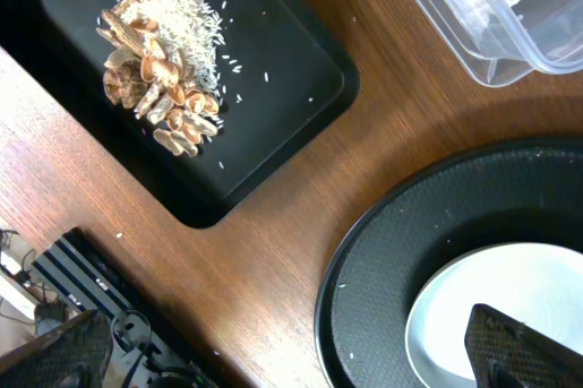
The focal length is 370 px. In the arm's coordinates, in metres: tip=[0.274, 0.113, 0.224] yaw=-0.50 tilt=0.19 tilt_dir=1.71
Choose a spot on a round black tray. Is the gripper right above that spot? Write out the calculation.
Round black tray: pixel (551, 190)
Where the gripper would land: (321, 154)
Gap right in the picture ~ 0.191 m
Gap up in the picture ~ -0.021 m
Picture right, in the arm's axes = (cos(yaw), sin(yaw)) = (cos(-0.50), sin(-0.50)) = (0.878, -0.479)
Picture up, in the arm's axes = (-sin(yaw), cos(yaw)) = (0.479, 0.878)
Move = gap right * picture right + gap up * picture up = 0.191 * (0.878, -0.479) + (-0.021) * (0.479, 0.878) = (0.158, -0.110) m
Target = tip + move = (0.274, 0.113) + (0.158, -0.110) = (0.432, 0.003) m
Distance to move = sqrt(0.158**2 + (-0.110)**2) = 0.193 m
Lined up (within 0.02 m)? 0.193 >= 0.02, so no
